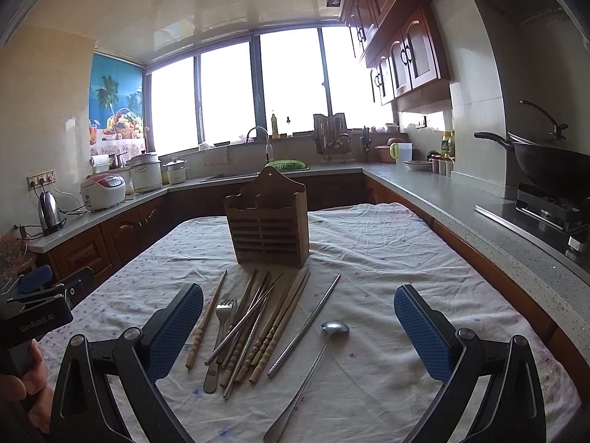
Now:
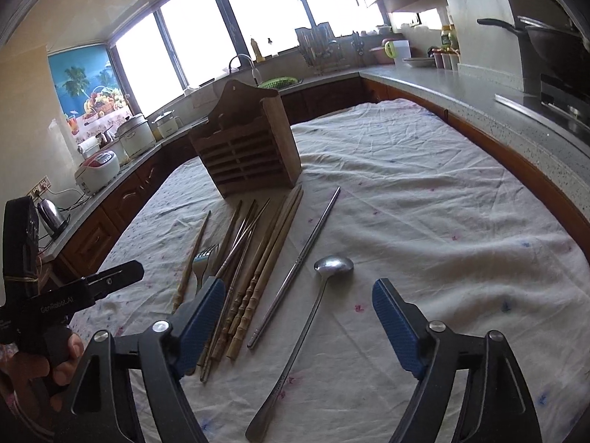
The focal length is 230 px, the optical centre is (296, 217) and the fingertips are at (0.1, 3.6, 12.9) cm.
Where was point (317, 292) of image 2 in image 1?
[322, 343]
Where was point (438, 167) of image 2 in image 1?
[417, 266]
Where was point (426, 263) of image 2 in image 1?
[400, 331]
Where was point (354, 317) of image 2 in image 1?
[349, 361]
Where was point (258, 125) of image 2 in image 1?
[287, 213]
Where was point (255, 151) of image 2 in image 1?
[278, 233]
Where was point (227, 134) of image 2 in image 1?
[259, 212]
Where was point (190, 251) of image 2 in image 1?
[209, 300]
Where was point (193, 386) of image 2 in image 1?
[213, 402]
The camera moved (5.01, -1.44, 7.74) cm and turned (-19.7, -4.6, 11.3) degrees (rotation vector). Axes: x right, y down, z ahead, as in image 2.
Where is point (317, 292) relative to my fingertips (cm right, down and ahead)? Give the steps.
In image 1: (322, 343)
Lens distortion: too large to triangulate
Estimated depth ≈ 18.1 cm
Right of the camera ≈ 1.6 cm
Down from the camera ≈ 6.2 cm
Offset = (right, down, depth) − fingertips = (1.6, 6.2, 18.1) − (0.1, 3.6, 12.9) = (1.5, 2.6, 5.2) cm
Between the fingers? no
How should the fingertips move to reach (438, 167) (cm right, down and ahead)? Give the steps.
In image 1: (417, 266)
Lens distortion: too large to triangulate
Estimated depth ≈ 25.5 cm
Right of the camera ≈ 18.6 cm
Down from the camera ≈ -6.5 cm
Offset = (right, down, depth) − fingertips = (18.6, -6.5, 25.5) − (0.1, 3.6, 12.9) = (18.5, -10.1, 12.6) cm
Between the fingers? no
